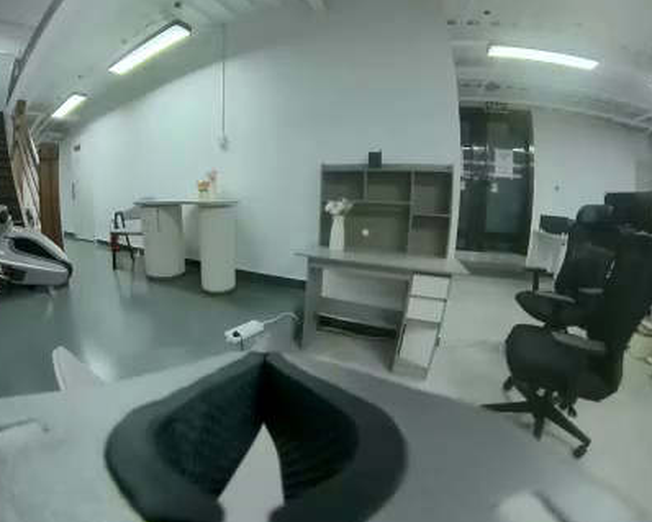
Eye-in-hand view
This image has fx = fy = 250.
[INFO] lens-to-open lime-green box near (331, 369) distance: Not visible.
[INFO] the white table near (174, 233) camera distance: 2.07 meters.
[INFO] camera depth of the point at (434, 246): 1.80 meters.
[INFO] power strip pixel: (246, 331)
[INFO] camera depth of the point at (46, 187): 1.17 meters.
